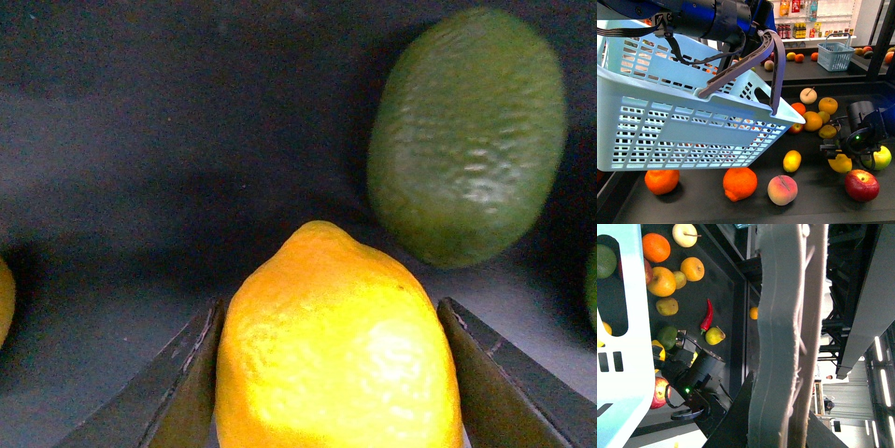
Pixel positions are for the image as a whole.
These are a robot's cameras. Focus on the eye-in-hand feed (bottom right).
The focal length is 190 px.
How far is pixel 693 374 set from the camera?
1.204 feet

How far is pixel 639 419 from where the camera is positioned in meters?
0.21

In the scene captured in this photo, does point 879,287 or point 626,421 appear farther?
point 879,287

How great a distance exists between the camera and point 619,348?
235mm

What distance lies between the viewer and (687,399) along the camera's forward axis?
352 mm

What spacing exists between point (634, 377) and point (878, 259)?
41.1 cm

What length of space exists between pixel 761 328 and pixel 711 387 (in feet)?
1.08

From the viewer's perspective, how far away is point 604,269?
390 mm

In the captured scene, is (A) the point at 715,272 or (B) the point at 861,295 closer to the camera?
(B) the point at 861,295

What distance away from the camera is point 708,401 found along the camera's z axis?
332 mm

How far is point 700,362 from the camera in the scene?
37.4 cm

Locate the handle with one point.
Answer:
(778, 340)

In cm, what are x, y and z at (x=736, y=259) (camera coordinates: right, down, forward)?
(-4.9, -42.7, 101.9)

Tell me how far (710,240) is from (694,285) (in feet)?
0.66

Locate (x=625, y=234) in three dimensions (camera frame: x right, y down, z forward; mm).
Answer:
(-136, -116, 207)

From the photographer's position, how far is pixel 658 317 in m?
0.56

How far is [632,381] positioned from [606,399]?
1.38 inches

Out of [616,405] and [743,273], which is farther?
[743,273]
